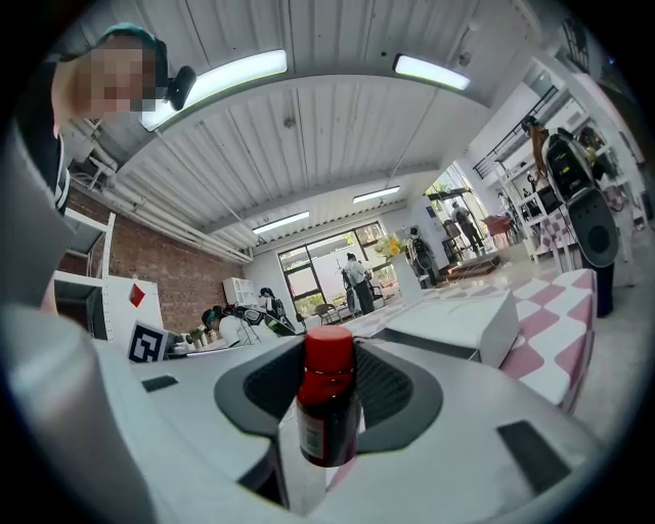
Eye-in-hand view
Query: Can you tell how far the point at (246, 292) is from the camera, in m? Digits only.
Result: 3.71
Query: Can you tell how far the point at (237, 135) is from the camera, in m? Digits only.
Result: 1.40
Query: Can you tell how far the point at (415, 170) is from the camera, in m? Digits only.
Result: 3.12
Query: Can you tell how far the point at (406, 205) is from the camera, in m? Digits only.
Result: 4.87
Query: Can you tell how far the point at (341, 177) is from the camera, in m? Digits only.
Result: 2.94
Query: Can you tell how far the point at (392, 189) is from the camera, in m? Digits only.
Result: 3.27
